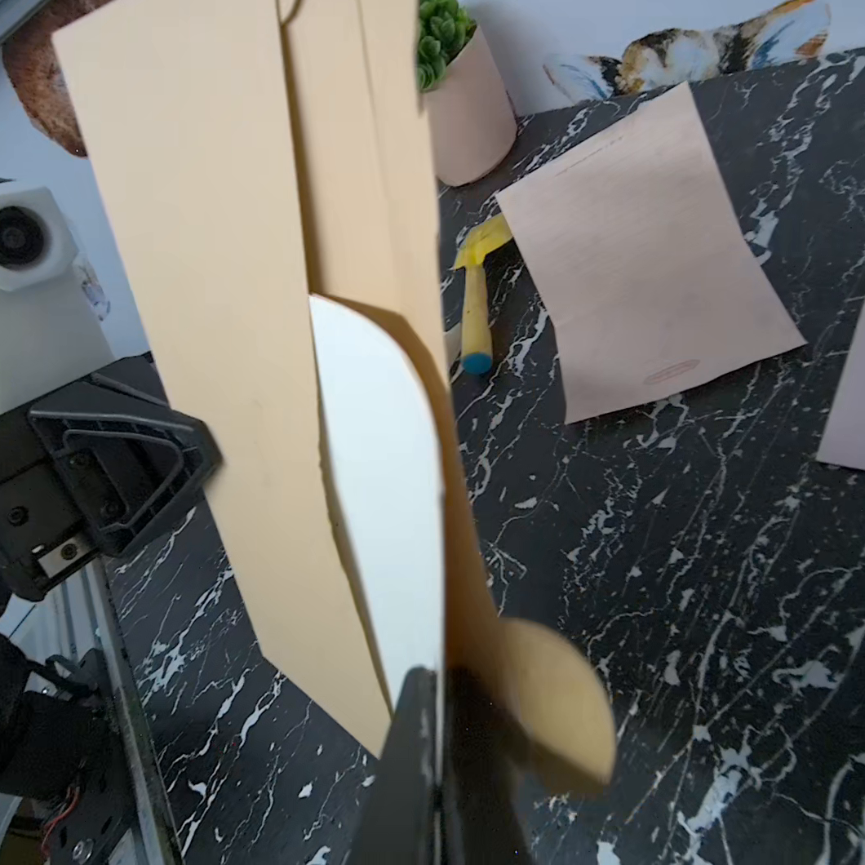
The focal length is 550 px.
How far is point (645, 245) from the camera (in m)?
0.389
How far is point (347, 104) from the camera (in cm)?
9.6
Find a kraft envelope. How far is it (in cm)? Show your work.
Location: (658, 295)
Opposite edges: (578, 145), (688, 387)
Size in pixels = sqrt((688 - 578)**2 + (387 - 145)**2) = 266 px
Real size ~ 17.2 cm
Depth = focal length * real size / size in pixels = 550 * 17.2 / 266 = 35.6 cm
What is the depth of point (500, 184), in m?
0.623
